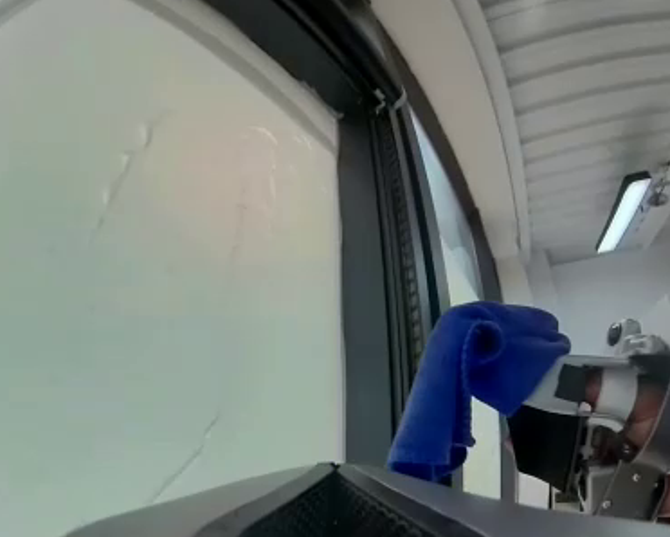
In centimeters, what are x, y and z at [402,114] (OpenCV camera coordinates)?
(10.7, -25.3, 43.0)

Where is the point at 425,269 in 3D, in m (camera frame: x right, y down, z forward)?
(0.103, -0.001, 0.304)

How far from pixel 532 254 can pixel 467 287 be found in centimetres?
214.5

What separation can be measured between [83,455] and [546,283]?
130.97 inches

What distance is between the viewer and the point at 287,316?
0.759ft

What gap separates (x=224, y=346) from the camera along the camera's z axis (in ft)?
0.56

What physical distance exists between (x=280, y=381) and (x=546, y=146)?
2315 millimetres

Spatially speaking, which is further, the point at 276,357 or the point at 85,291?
the point at 276,357

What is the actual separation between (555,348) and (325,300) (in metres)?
0.21

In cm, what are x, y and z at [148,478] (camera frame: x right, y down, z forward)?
(-10.3, 10.8, 10.0)

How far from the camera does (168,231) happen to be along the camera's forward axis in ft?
0.55

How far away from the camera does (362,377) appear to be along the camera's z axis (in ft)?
0.84

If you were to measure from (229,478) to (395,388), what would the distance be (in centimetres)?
16.4

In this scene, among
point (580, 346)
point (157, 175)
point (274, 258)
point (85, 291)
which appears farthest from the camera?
point (580, 346)

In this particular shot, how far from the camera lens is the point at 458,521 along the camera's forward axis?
46 mm

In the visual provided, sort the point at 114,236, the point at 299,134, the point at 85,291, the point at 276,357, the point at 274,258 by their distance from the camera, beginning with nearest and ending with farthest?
the point at 85,291 → the point at 114,236 → the point at 276,357 → the point at 274,258 → the point at 299,134

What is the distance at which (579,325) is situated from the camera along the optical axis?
7.393ft

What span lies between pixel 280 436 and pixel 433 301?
0.21m

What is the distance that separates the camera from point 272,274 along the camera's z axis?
0.23 metres

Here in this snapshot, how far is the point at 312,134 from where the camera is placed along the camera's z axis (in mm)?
371

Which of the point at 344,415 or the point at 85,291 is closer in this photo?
the point at 85,291

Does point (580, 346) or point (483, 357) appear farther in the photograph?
point (580, 346)

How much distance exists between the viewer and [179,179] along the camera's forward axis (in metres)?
0.19
